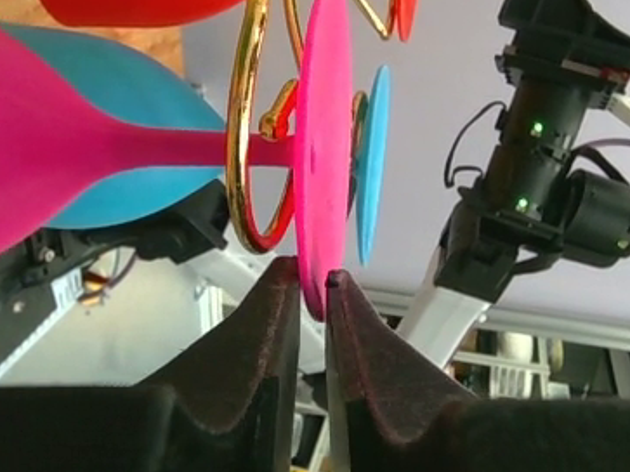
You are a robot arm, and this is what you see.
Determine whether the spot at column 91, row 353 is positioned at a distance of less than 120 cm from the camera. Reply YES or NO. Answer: YES
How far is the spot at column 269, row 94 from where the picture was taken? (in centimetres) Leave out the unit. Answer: 92.5
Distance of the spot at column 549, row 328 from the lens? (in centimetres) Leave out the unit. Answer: 95.5
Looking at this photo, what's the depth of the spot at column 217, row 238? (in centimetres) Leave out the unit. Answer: 64.4
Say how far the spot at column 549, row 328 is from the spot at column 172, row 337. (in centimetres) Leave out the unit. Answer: 52.6
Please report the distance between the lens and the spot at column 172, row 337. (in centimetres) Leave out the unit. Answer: 96.2
